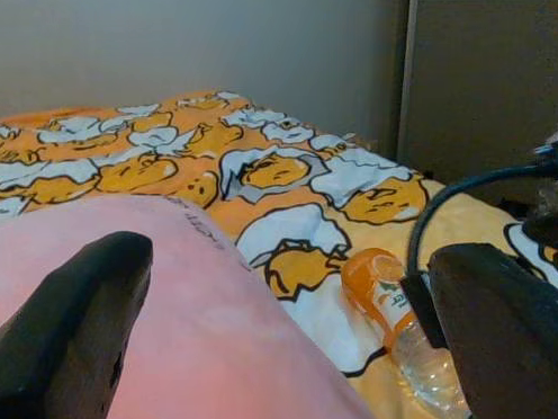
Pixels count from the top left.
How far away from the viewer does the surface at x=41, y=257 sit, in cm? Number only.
26.2

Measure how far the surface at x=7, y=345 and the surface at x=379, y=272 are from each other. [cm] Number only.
35.8

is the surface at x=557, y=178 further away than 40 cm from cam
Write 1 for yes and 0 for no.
0

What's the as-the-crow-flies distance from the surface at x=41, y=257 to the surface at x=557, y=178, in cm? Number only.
26.9

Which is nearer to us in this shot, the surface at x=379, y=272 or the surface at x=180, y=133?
surface at x=379, y=272

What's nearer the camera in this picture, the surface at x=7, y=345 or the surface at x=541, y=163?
surface at x=7, y=345

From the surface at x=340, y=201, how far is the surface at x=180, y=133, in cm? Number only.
46.3

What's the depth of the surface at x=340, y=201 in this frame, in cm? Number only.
59.8

